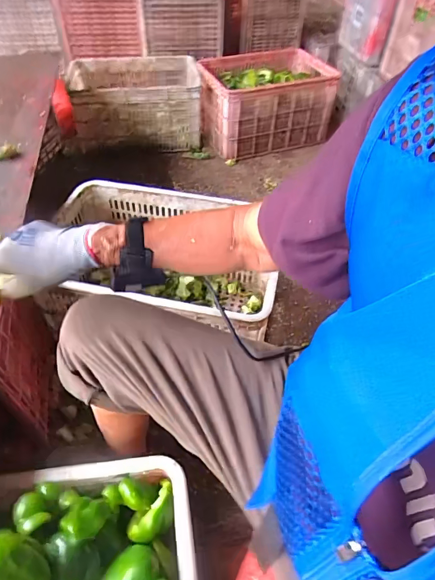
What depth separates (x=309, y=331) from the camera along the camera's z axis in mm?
1048

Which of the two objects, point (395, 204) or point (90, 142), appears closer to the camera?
point (395, 204)

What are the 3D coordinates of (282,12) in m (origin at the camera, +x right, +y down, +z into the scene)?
(0.279, -1.197, 1.638)

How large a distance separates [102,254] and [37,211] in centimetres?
119.2

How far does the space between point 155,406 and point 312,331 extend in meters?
0.661

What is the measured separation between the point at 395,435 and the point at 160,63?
1721 mm

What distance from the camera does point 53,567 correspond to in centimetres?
43.9

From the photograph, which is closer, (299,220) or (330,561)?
(330,561)

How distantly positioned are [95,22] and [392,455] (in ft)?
5.931

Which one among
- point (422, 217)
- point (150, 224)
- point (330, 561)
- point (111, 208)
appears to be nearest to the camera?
point (422, 217)

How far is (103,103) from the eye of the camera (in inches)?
54.42

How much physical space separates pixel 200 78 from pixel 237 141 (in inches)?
10.06

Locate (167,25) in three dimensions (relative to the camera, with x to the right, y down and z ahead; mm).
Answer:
(-192, -1018, 1460)

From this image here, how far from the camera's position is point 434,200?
0.201 m

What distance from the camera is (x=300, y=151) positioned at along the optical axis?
1.583 m

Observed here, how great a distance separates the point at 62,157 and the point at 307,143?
987 mm

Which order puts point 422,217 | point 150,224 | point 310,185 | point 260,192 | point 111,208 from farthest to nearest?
point 260,192 > point 111,208 > point 150,224 > point 310,185 > point 422,217

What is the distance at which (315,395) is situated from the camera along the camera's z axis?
253mm

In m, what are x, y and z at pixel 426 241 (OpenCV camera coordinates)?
(0.109, -0.026, 0.203)

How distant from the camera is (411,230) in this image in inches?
8.41

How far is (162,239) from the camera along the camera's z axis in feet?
1.478

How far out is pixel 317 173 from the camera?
30.2 cm

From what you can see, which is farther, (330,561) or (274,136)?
(274,136)
